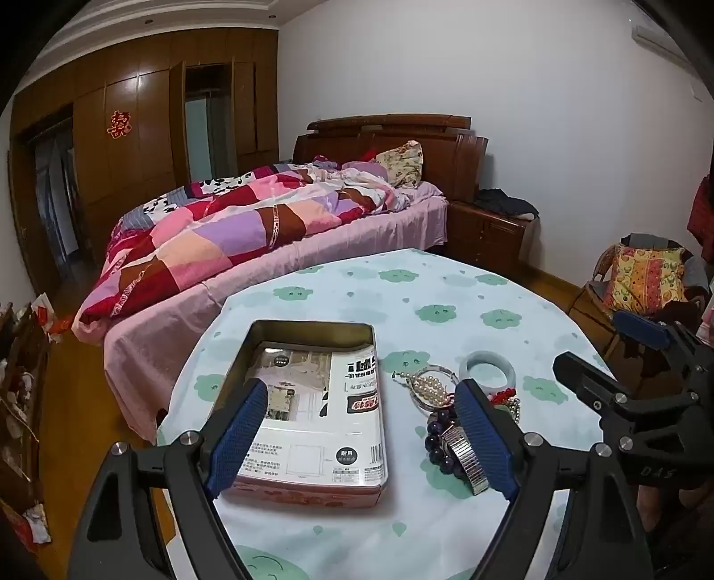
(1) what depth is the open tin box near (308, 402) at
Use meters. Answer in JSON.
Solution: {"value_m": 0.279}
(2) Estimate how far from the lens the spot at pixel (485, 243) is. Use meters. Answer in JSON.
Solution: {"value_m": 1.556}
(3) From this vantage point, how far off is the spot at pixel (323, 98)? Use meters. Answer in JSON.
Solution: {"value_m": 2.313}
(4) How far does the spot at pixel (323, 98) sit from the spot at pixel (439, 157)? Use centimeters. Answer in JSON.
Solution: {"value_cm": 167.4}
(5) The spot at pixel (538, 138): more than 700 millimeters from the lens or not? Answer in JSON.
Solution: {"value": true}
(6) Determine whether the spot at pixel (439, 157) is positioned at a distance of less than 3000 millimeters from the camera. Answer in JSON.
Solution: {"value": true}
